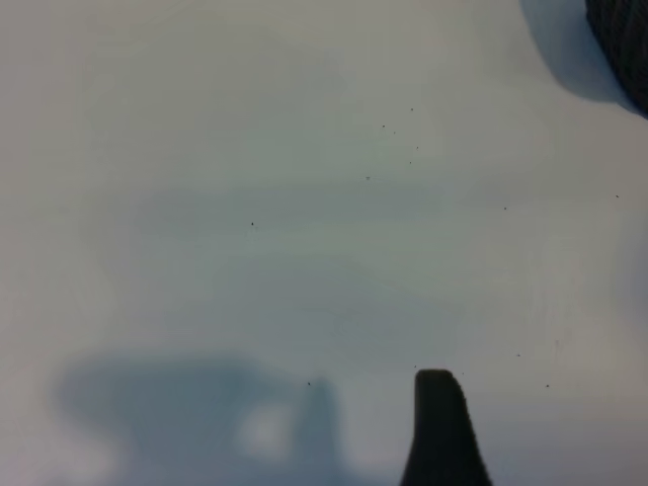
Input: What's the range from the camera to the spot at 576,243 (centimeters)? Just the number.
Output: 33.5
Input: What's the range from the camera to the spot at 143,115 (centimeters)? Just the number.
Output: 36.2
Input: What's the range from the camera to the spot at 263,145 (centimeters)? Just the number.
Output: 35.6
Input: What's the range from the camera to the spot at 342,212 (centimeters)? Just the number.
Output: 33.7
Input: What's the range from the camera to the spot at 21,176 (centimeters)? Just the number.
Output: 34.1
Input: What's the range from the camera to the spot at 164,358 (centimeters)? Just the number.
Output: 29.8
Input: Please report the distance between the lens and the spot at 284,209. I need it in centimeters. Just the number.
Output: 33.7
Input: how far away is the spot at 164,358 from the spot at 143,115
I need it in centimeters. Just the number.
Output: 16.9
